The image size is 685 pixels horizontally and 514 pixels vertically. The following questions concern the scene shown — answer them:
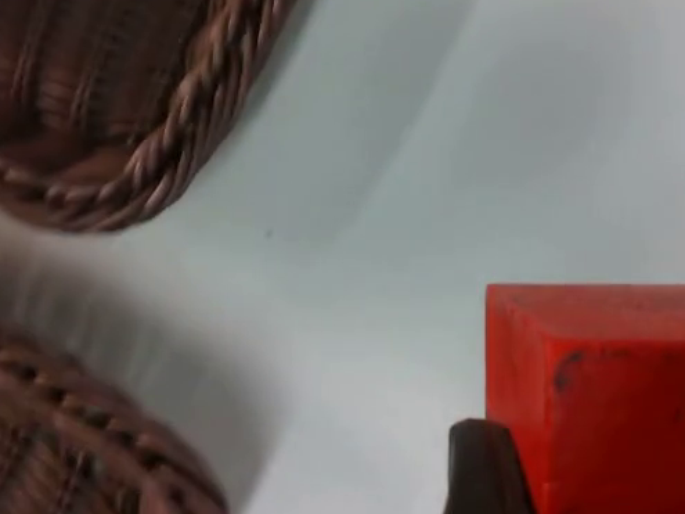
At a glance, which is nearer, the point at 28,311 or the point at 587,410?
the point at 587,410

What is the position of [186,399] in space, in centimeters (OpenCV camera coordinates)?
(-5.6, 5.1, 30.3)

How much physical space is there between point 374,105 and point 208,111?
84 millimetres

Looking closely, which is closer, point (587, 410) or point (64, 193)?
point (587, 410)

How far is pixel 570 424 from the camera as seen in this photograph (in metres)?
0.09

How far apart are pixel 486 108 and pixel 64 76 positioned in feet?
0.51

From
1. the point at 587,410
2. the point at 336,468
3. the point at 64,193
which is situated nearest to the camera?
the point at 587,410

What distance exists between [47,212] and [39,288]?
0.07 m

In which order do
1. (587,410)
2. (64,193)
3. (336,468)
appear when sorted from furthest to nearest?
(336,468), (64,193), (587,410)

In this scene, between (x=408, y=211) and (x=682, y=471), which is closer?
(x=682, y=471)

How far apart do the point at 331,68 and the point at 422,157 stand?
4.9cm

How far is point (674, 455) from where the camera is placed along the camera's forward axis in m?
0.09

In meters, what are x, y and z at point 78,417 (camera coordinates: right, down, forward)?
(-0.075, 0.045, 0.242)

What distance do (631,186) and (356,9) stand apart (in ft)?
0.40

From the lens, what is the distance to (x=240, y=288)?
308 mm

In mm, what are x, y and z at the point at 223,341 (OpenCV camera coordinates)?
(-43, 30, 305)

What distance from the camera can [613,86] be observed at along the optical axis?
0.31 meters

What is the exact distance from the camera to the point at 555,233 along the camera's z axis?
0.31 metres

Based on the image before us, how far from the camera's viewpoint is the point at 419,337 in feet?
0.99

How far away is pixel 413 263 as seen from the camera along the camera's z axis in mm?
306

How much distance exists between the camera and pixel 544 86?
314 millimetres

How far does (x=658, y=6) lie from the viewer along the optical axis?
1.038 ft

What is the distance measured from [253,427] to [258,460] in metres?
0.01
